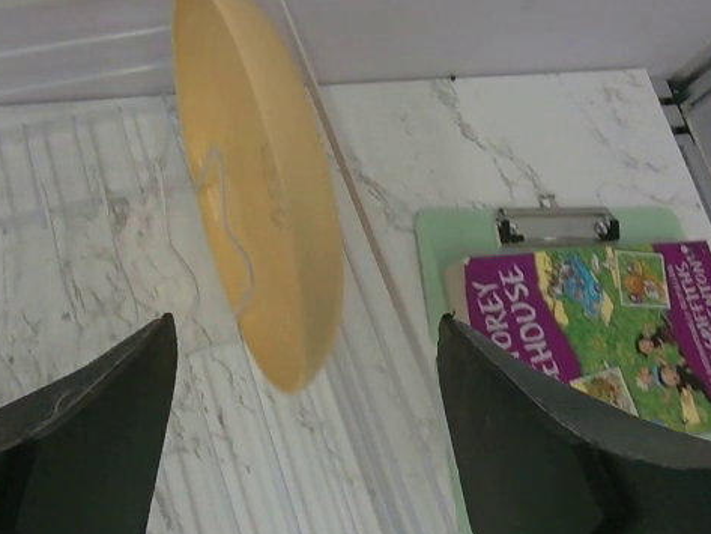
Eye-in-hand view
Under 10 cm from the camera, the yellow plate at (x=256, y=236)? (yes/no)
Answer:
No.
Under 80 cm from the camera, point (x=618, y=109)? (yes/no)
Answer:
Yes.
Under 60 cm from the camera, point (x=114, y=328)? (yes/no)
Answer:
Yes.
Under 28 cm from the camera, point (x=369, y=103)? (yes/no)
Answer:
No.
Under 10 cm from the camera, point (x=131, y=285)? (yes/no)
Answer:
No.
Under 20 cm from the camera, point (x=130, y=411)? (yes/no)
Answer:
Yes.
